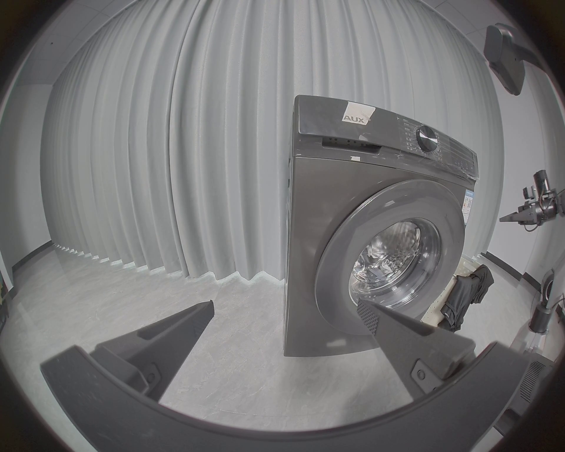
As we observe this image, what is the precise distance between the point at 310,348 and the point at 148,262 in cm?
122.1

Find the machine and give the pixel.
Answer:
[330, 236]

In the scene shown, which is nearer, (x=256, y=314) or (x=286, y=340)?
(x=286, y=340)

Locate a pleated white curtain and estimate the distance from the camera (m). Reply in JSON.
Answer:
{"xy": [176, 147], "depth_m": 0.667}

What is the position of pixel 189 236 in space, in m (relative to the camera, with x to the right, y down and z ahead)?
(-0.570, 0.066, 0.860)

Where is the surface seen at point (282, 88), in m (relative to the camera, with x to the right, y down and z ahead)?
(0.003, -0.685, 0.602)

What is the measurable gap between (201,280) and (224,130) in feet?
3.12

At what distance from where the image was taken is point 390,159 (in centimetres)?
25.4

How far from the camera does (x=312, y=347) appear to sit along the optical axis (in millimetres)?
470

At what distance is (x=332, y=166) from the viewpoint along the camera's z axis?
0.27 meters

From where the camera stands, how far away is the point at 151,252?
0.91m

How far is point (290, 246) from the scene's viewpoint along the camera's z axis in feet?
1.10

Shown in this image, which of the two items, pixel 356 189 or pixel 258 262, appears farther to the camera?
pixel 258 262

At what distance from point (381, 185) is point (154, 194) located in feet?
3.62

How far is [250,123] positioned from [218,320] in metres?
1.03

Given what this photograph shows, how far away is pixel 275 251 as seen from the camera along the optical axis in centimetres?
90.9

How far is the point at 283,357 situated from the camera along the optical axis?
1.669ft

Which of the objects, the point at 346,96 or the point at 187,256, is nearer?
the point at 346,96

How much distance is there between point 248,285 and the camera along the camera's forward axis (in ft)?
3.08
